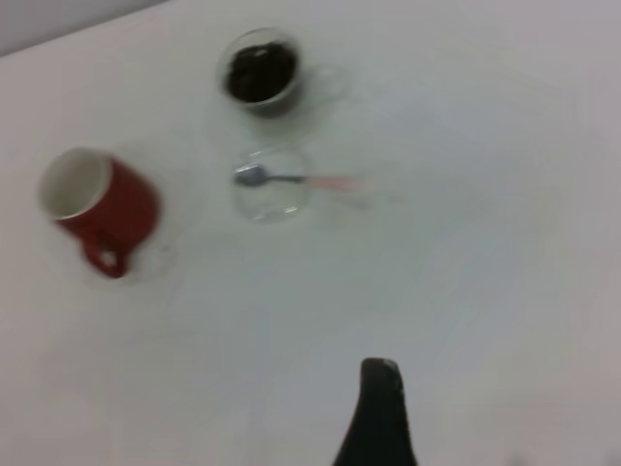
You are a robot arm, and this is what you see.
The camera sees the spoon at pixel (296, 180) at a depth of 22.6 inches.
The range offset of the spot at pixel (37, 241) beyond the red cup at pixel (102, 209) is 3.8 inches.
From the viewpoint of this photo, the spot at pixel (356, 236) is 21.2 inches away.
The range from the camera to the lid at pixel (273, 189) is 22.8 inches.
Along the camera's viewing axis, the spot at pixel (567, 85) is 21.0 inches out.
distance from the lid at pixel (273, 189) to the spot at pixel (356, 236) is roughly 3.9 inches
In this image, the depth of the spot at pixel (459, 151) is roughly 21.2 inches.
